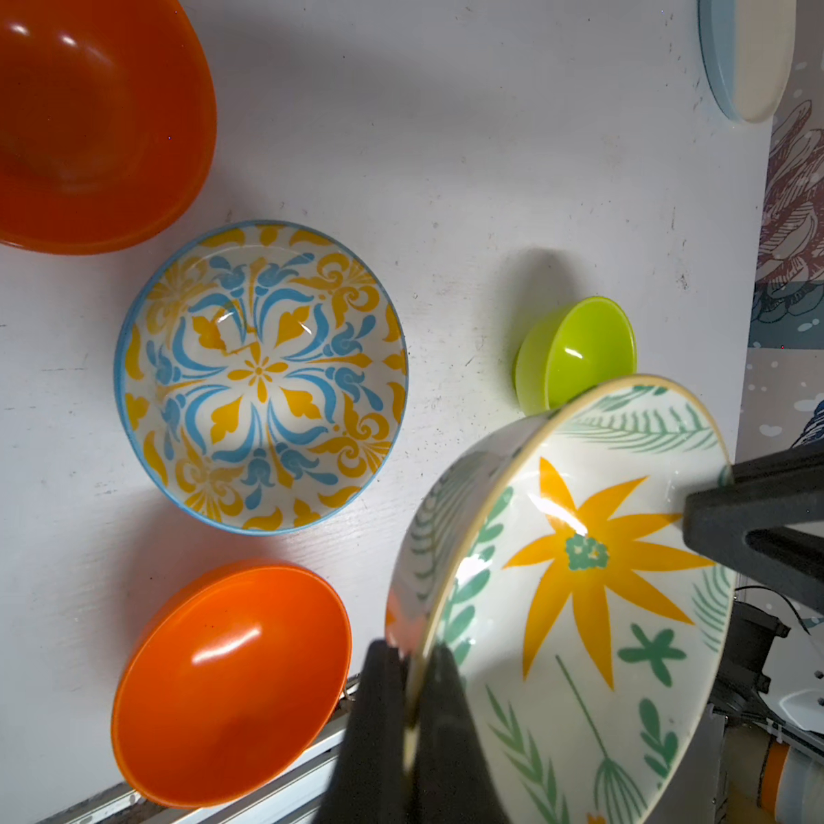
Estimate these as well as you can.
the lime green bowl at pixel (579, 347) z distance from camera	37 centimetres.
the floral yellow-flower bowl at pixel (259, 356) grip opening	12 centimetres.
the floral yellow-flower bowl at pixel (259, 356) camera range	23 centimetres.
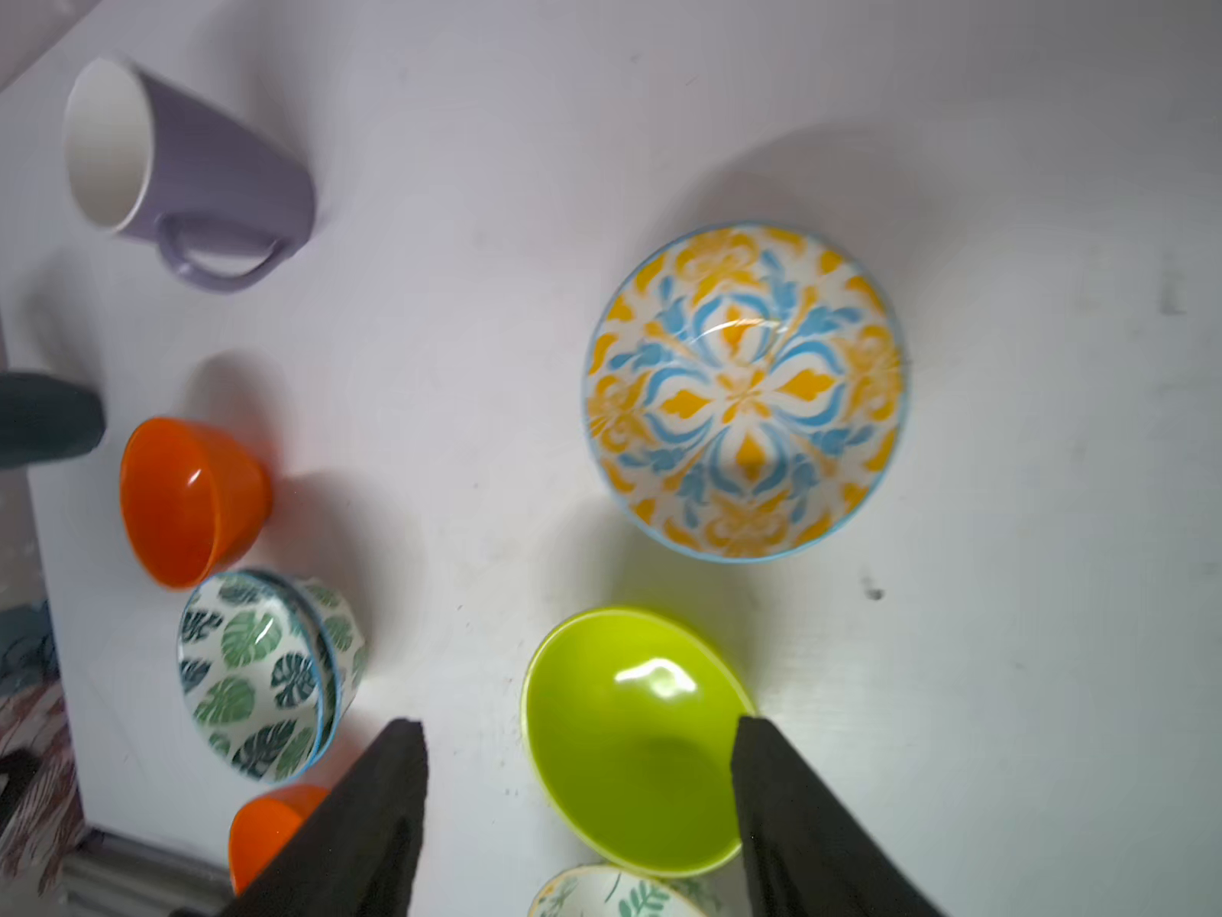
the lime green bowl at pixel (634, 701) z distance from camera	26 centimetres.
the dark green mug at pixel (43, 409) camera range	42 centimetres.
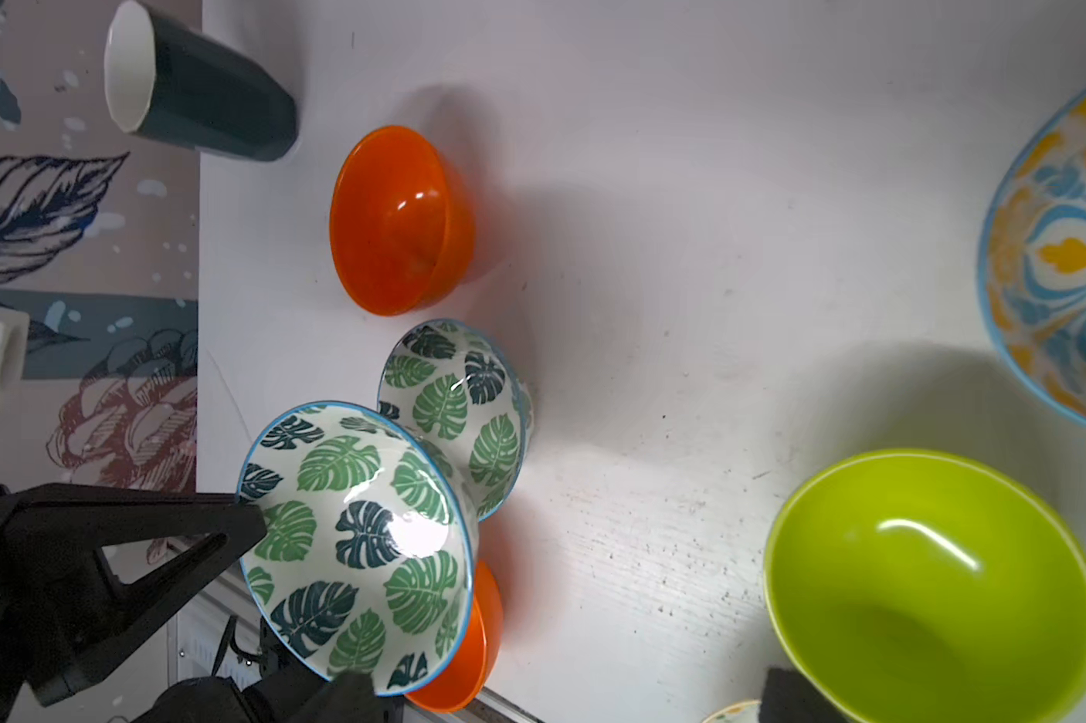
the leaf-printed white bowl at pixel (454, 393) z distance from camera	28 centimetres.
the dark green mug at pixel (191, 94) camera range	37 centimetres.
